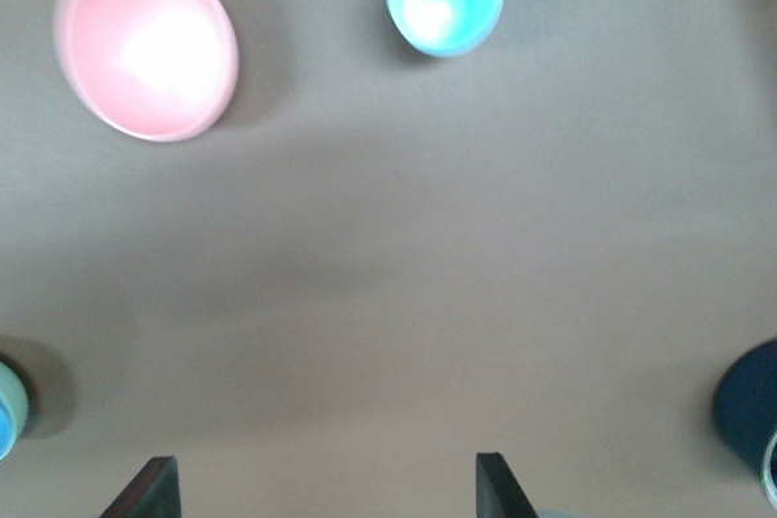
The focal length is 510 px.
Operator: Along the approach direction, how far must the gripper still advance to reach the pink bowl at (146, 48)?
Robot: 29 cm more.
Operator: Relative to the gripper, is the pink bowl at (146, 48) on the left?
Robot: yep
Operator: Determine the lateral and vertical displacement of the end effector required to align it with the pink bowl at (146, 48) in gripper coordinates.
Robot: It's 17 cm left and 22 cm up in the gripper's frame.
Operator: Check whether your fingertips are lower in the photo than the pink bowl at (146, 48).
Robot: Yep.
